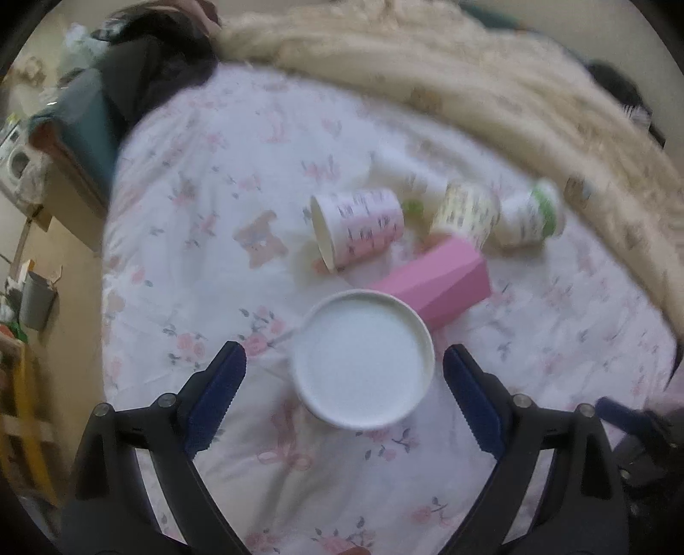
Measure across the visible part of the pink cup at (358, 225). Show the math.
Actual size ≈ 5.8 cm
Edges: (351, 191), (366, 256)
Apparent size = √((366 - 351)² + (256 - 191)²) = 67 px
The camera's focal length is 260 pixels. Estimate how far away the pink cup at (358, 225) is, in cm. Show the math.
Distance = focal length · actual size / apparent size = 260 · 5.8 / 67 = 22.5 cm
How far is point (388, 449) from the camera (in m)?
0.184
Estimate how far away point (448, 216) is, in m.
0.228
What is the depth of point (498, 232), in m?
0.251
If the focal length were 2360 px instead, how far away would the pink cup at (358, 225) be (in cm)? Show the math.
Distance = focal length · actual size / apparent size = 2360 · 5.8 / 67 = 204.3 cm
